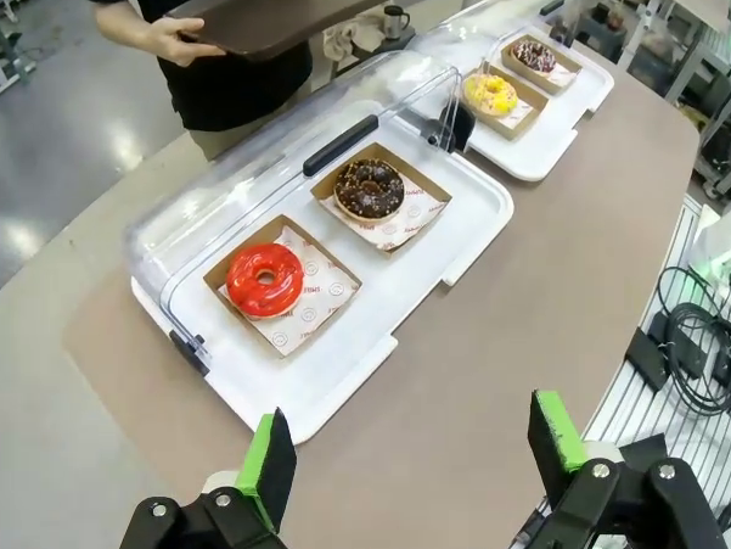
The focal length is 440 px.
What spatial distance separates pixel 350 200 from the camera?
562mm

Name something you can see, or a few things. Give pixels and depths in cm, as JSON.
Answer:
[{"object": "dark sprinkled donut", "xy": [536, 56], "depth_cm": 75.5}, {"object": "yellow donut", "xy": [490, 94], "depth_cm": 67.2}, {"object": "red donut", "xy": [265, 279], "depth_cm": 51.1}, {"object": "chocolate donut", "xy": [370, 189], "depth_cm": 56.9}]

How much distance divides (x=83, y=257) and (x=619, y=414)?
1815mm

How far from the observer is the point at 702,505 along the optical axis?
0.065 m

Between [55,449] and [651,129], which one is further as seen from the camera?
[55,449]

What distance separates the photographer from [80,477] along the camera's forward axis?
1.141 metres

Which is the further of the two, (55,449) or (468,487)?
(55,449)

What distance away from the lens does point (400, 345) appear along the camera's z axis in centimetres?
51.3

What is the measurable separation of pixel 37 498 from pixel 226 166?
1495 mm

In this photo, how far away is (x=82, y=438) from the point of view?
3.940ft

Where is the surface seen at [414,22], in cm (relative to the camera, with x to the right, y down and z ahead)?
(28.4, -149.2, 230.9)

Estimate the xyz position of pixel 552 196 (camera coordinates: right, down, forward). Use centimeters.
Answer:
(29.0, -12.2, 63.6)

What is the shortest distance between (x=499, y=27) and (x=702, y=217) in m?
0.742

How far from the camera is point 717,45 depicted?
1.517 meters

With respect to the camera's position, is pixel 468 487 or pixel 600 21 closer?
pixel 468 487

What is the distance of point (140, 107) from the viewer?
190.3 cm

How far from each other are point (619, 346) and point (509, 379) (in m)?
0.181

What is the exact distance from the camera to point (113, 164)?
1734 mm
